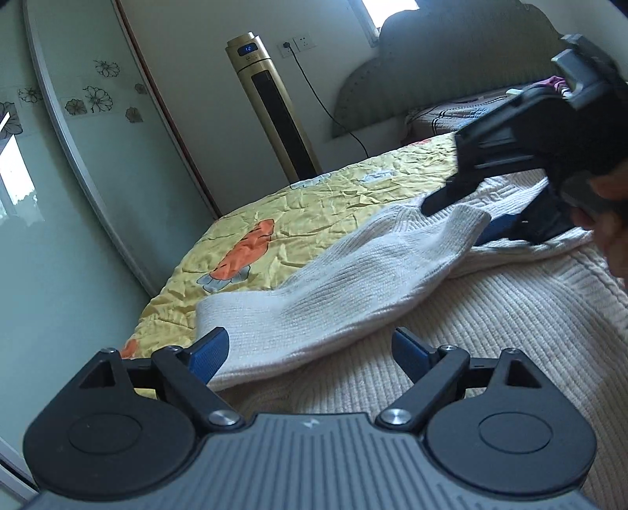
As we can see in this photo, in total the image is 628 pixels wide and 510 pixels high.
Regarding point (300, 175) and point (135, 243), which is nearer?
point (135, 243)

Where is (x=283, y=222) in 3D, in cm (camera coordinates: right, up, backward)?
(-4.6, 6.6, -50.8)

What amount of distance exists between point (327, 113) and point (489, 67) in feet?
3.291

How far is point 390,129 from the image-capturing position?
4.347 feet

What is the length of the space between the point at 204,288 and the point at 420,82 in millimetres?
1444

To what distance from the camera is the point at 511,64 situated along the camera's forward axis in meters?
1.120

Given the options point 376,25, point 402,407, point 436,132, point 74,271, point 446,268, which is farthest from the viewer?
point 376,25

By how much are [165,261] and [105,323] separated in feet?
1.212

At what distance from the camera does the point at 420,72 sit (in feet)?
3.915

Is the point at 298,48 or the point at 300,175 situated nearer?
the point at 300,175

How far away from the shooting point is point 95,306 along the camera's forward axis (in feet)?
2.023

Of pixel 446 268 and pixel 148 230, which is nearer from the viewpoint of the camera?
pixel 446 268

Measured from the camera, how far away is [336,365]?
177 millimetres

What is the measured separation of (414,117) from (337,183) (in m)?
0.892

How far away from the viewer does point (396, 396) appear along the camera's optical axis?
0.145 m

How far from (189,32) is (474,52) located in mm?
1512

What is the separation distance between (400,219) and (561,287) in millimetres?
188

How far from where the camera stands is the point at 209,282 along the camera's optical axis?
1.317 ft

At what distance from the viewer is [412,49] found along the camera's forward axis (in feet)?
3.716

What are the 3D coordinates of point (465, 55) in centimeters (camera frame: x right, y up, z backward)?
(83.7, 109.9, -112.6)

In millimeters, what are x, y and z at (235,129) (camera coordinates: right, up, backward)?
(-372, 659, -1342)

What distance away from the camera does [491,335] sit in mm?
154

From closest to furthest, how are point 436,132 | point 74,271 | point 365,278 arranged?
point 365,278, point 74,271, point 436,132
